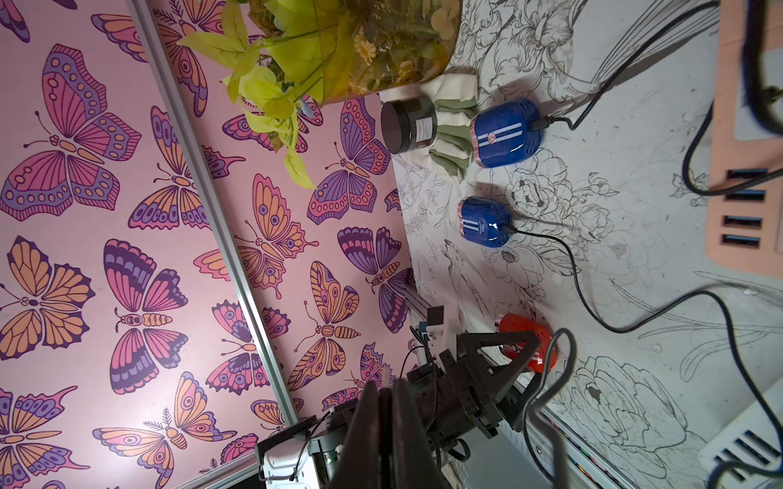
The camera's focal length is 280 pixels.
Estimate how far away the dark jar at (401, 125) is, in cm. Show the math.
Real size: about 8.2 cm
Opposite edges: (381, 129), (436, 120)
Apparent size = sqrt((436 - 381)^2 + (129 - 120)^2) = 56 px
Depth = focal length * real size / apparent size = 280 * 8.2 / 56 = 41.0 cm
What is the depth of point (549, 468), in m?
0.382
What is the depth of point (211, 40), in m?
0.304
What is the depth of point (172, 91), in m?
0.515
